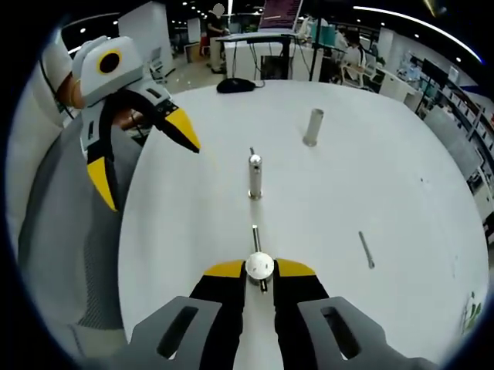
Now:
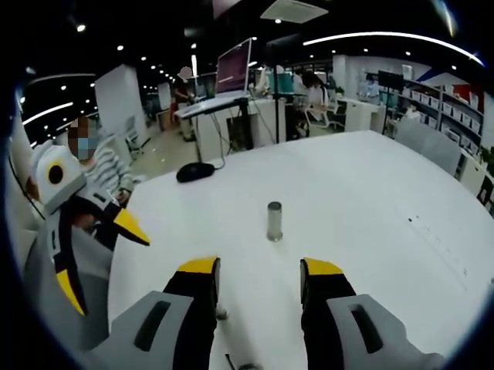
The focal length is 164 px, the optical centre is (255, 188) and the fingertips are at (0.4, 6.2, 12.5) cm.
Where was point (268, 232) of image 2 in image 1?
[305, 137]
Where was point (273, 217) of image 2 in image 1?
[314, 121]
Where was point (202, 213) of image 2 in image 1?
[243, 117]
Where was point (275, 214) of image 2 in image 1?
[317, 118]
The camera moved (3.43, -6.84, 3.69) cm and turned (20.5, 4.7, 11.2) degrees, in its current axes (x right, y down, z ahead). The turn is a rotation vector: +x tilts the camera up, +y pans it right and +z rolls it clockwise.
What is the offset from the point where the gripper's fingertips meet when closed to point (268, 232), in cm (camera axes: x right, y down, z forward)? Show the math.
Same point in image 1: (305, 137)
Lens distortion: too large to triangulate
Depth ≈ 23.9 cm
Right of the camera ≈ 2.1 cm
Down from the camera ≈ 6.7 cm
From the fingertips = (right, down, depth) - fingertips = (2.1, 6.7, 23.9) - (0.4, 6.2, 12.5) = (1.7, 0.5, 11.4) cm
Between the fingers? no
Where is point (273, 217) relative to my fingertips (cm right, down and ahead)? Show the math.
Same point in image 1: (314, 121)
Lens distortion: too large to triangulate
Depth ≈ 21.6 cm
Right of the camera = (x - centre x) × depth / focal length = (273 - 255) × 21.6 / 164 = 2.4 cm
Down from the camera = (y - centre y) × depth / focal length = (217 - 188) × 21.6 / 164 = 3.8 cm
From the fingertips = (right, down, depth) - fingertips = (2.4, 3.8, 21.6) - (0.4, 6.2, 12.5) = (2.0, -2.4, 9.1) cm
Between the fingers? no
